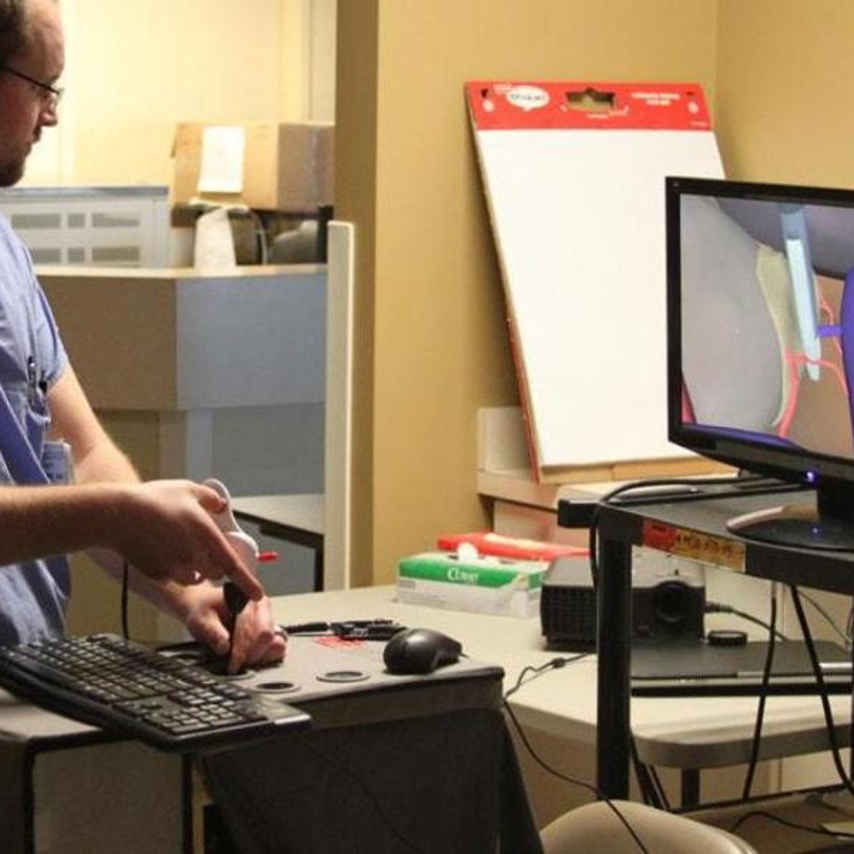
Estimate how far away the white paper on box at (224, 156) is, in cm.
695.7
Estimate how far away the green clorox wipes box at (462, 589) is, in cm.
284.8
